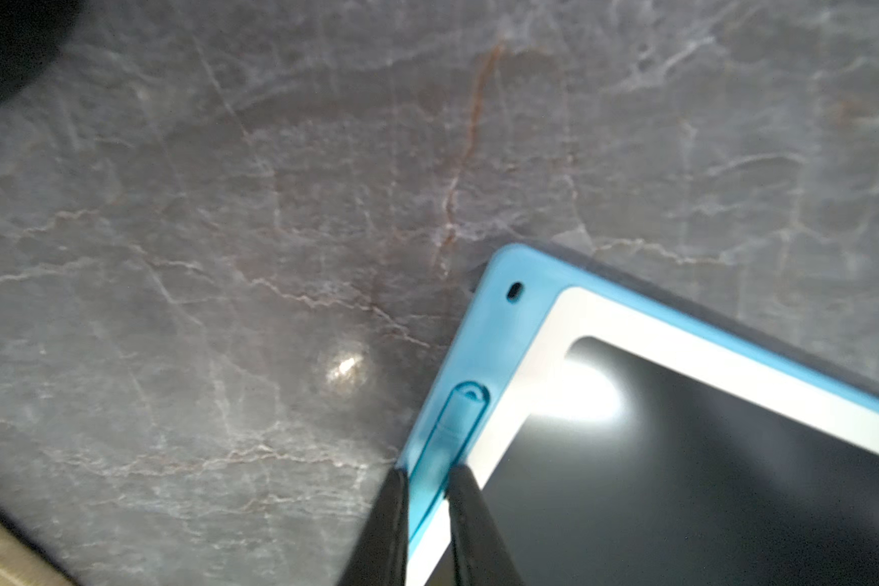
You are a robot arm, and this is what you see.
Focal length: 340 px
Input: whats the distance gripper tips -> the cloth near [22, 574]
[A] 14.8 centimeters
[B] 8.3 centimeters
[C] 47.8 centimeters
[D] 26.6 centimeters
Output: [A] 14.8 centimeters
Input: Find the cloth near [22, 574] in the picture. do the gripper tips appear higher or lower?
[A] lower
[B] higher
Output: [B] higher
